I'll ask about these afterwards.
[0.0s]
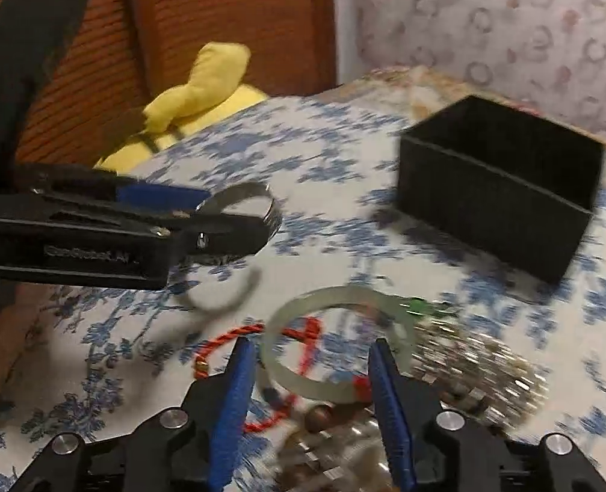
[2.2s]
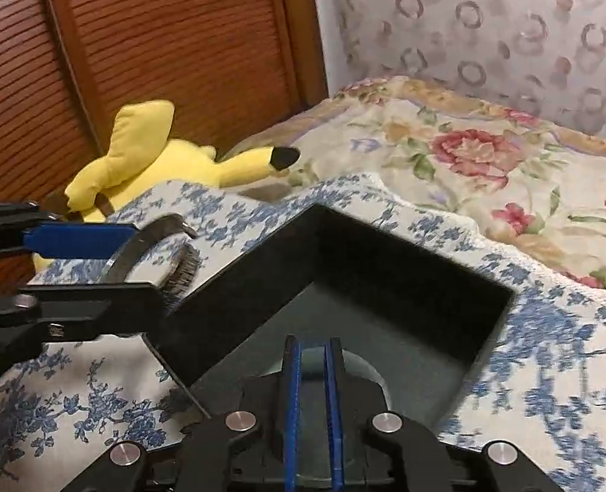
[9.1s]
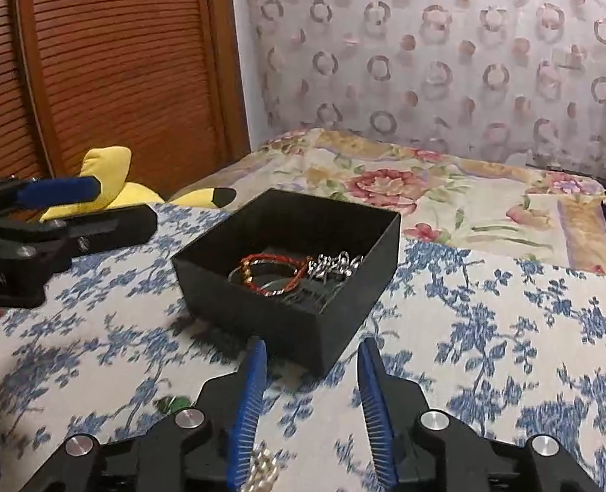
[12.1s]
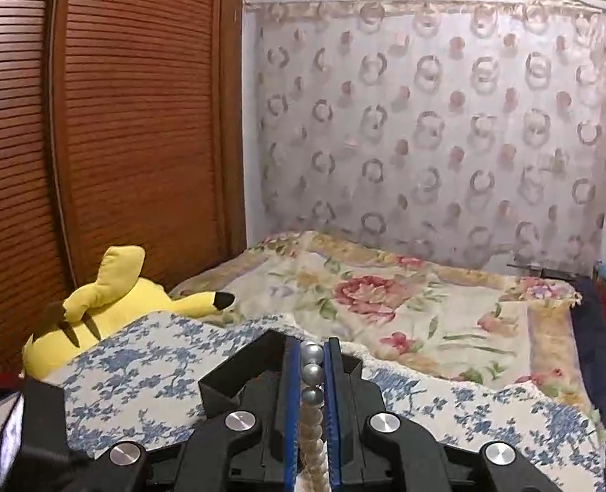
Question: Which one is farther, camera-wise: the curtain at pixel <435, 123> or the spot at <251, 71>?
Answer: Farther: the spot at <251, 71>

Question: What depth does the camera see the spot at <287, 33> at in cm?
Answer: I'd say 210.2 cm.

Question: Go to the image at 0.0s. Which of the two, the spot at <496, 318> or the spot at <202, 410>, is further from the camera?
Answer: The spot at <496, 318> is deeper.

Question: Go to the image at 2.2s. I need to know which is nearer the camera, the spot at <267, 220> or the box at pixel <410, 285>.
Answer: The closer one is the box at pixel <410, 285>.

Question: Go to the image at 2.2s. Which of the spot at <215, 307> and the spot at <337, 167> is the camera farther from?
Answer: The spot at <337, 167> is the farther one.

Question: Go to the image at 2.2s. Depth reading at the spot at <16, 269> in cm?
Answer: Approximately 69.0 cm.

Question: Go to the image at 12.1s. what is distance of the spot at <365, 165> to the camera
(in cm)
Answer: That's 216.0 cm.

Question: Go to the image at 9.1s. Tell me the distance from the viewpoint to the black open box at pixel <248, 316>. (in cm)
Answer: Somewhere near 23.7 cm.

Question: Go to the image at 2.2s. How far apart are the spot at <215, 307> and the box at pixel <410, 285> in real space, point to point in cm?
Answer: Estimated: 10.5 cm.

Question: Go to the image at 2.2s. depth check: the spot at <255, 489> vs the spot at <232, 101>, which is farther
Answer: The spot at <232, 101> is farther.

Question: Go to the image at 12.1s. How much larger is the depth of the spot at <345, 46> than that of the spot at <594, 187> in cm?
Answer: Something like 42.8 cm.

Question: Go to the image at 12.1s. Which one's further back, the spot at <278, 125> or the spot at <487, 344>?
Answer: The spot at <278, 125> is further.

